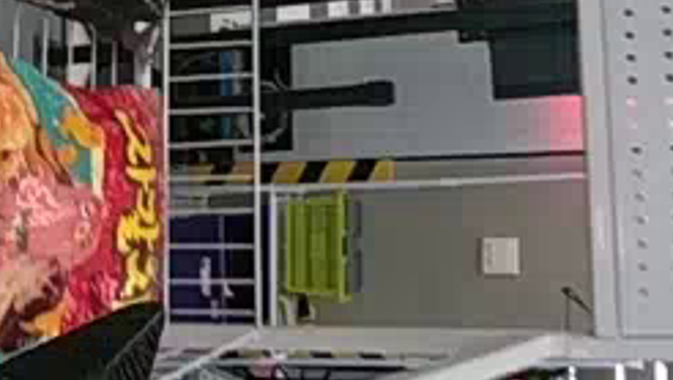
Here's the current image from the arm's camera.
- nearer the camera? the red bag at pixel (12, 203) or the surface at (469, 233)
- The red bag at pixel (12, 203)
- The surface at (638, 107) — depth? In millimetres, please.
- 387 millimetres
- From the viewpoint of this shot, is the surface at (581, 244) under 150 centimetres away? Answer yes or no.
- No
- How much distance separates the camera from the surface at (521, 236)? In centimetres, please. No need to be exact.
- 202 centimetres
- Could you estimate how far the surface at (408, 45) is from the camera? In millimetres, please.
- 2146 millimetres
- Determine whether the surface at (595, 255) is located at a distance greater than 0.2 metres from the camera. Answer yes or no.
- Yes
